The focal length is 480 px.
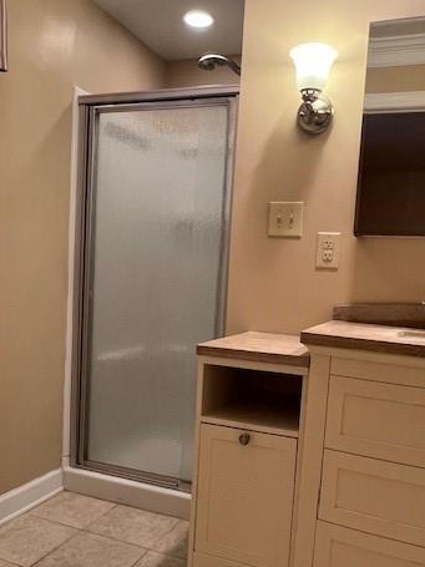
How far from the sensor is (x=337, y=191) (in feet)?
5.66

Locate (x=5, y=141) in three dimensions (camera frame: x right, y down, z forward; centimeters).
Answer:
(-78, -53, 186)

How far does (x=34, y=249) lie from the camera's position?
2022mm

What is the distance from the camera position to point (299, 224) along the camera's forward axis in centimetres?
177

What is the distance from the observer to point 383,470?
3.81 ft

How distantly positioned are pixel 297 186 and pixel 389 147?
13.1 inches

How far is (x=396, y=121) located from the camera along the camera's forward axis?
65.6 inches

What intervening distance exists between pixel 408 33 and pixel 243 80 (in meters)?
0.58

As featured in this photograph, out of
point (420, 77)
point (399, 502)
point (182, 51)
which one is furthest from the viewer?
point (182, 51)

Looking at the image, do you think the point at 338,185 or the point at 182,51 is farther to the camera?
the point at 182,51

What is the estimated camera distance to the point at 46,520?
1.91 meters

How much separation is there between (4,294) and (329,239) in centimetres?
126

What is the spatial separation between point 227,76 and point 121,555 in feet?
7.92

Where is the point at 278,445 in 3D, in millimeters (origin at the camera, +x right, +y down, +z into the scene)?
(185, 455, 1305)

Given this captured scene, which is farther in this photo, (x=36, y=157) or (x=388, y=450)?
(x=36, y=157)

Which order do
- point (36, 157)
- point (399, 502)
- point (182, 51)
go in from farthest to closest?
point (182, 51) → point (36, 157) → point (399, 502)

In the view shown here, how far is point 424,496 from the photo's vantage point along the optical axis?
1.12m

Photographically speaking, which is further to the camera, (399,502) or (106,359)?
(106,359)

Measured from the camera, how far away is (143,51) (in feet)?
8.93

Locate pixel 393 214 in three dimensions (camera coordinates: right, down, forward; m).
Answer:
(0.62, -0.23, 1.65)

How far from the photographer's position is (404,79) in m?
1.67

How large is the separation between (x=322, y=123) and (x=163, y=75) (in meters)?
1.54

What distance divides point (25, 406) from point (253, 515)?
44.7 inches
